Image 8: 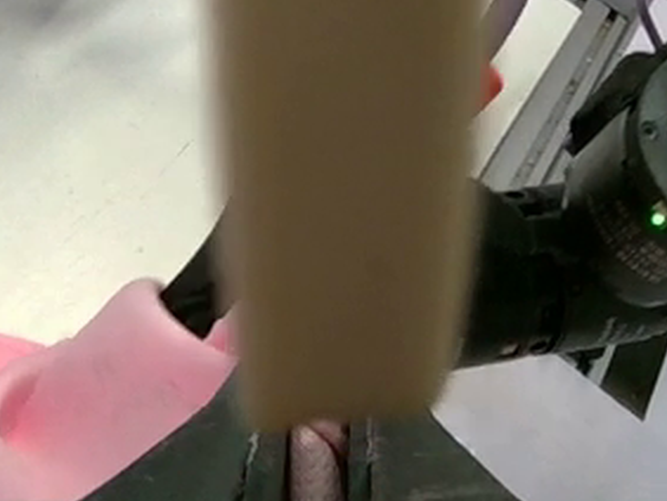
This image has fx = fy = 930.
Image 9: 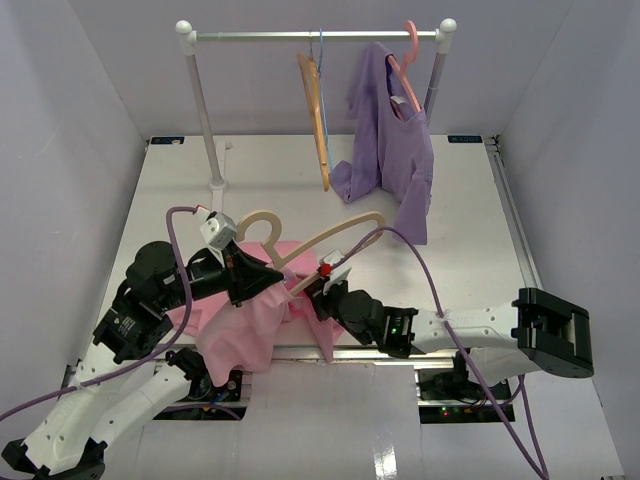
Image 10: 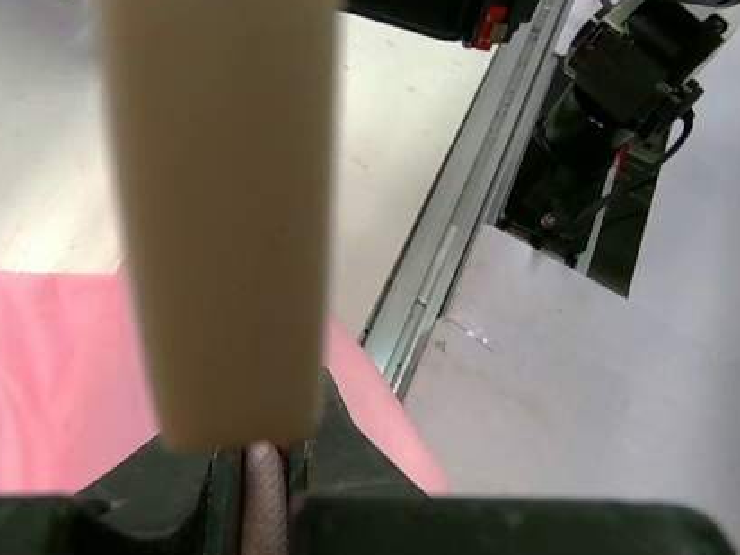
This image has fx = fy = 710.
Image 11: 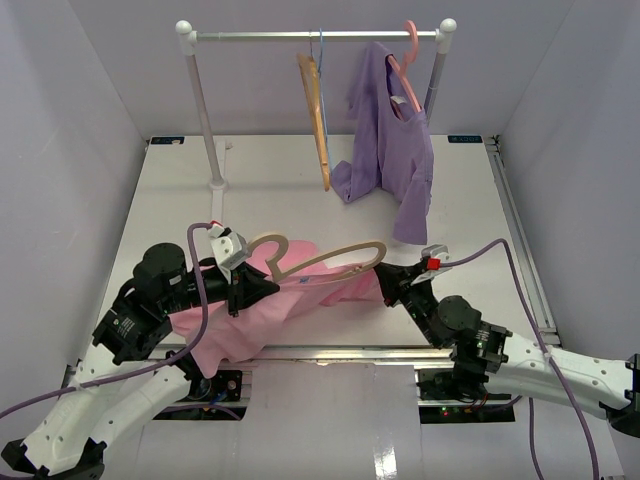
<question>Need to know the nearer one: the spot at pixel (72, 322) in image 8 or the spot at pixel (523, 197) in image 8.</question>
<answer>That's the spot at pixel (523, 197) in image 8.</answer>
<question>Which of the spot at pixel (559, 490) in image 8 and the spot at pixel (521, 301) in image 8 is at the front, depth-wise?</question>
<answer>Closer: the spot at pixel (521, 301) in image 8</answer>
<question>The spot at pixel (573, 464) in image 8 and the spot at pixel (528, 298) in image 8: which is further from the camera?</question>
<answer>That would be the spot at pixel (573, 464) in image 8.</answer>
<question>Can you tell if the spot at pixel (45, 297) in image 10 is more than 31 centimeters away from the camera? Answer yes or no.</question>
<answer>Yes.</answer>
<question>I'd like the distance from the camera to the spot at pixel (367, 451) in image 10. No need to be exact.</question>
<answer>About 10 centimeters.</answer>
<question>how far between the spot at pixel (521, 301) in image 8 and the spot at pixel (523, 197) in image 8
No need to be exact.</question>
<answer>Close to 4 centimeters.</answer>
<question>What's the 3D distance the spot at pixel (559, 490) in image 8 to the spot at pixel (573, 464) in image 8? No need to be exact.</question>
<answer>Roughly 2 centimeters.</answer>
